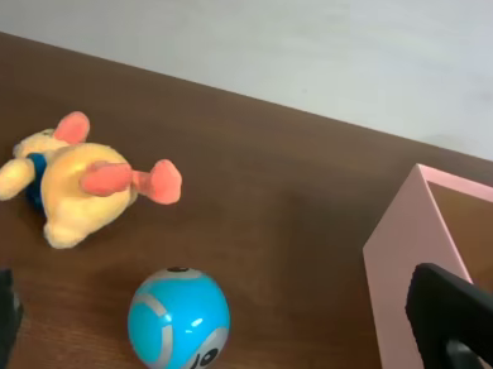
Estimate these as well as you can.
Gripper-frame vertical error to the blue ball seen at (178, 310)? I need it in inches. Down 4.0 in.
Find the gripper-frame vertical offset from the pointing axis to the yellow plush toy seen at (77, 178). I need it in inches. Down 2.8 in.
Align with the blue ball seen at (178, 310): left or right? Left.
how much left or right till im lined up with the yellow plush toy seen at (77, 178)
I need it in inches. Left 3.7 in.
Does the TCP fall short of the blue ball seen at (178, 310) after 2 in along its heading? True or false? True.
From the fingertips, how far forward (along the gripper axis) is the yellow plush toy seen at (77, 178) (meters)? 0.166 m.
